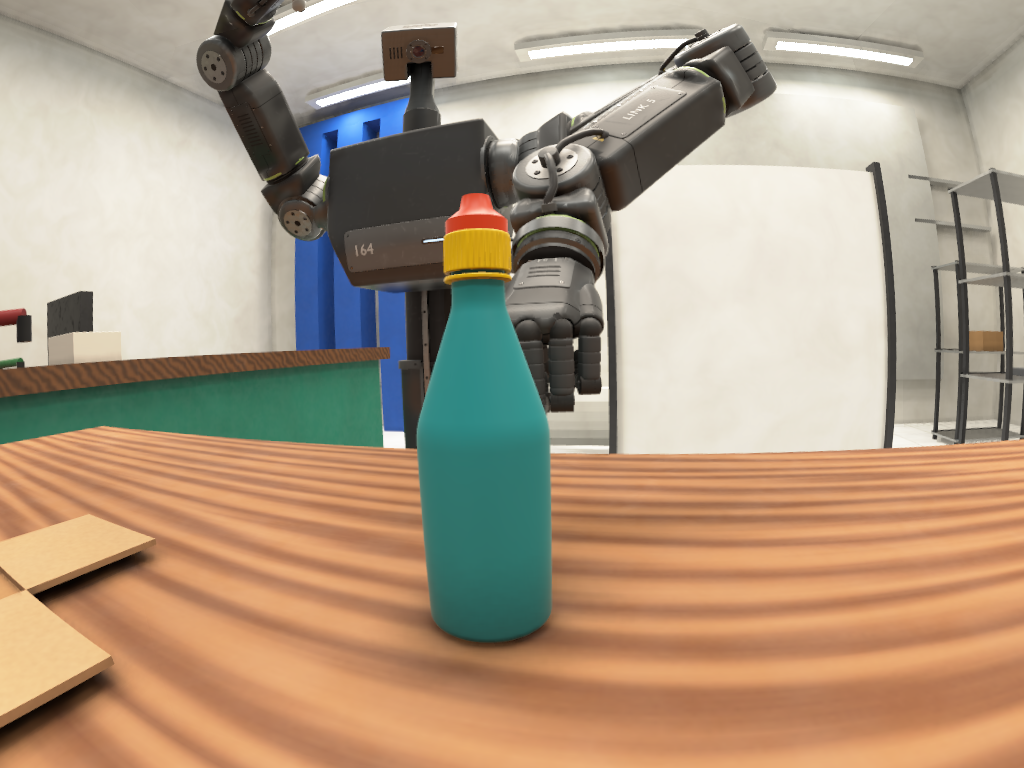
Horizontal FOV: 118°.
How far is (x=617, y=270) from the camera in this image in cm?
238.3

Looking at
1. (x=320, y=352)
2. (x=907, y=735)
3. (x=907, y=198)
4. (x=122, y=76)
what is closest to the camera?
(x=907, y=735)

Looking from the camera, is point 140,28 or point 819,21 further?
point 819,21

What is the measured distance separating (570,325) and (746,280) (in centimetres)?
230.6

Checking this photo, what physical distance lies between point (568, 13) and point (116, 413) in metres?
4.79

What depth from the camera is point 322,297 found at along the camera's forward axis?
560.8cm

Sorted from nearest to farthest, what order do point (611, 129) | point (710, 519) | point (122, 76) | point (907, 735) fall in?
point (907, 735), point (710, 519), point (611, 129), point (122, 76)

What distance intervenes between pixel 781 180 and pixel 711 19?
3026 millimetres

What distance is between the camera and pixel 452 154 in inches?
26.11

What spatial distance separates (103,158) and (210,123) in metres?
1.67

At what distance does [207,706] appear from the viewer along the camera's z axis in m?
0.13

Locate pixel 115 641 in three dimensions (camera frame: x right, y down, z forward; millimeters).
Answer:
(-181, 117, 155)

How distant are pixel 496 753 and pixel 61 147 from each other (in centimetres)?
543.5

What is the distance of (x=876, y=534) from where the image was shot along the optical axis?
0.25m

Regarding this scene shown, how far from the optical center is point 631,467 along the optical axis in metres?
0.48

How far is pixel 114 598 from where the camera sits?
0.19 m

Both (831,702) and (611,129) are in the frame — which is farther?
(611,129)

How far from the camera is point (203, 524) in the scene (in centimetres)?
31.7

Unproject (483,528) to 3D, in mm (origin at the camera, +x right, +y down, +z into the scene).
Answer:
(-11, 55, 183)

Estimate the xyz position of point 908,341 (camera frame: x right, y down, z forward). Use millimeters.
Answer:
(4179, -448, 4081)

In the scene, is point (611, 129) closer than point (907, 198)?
Yes

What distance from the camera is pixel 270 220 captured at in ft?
19.69

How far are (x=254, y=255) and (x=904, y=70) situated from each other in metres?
8.41
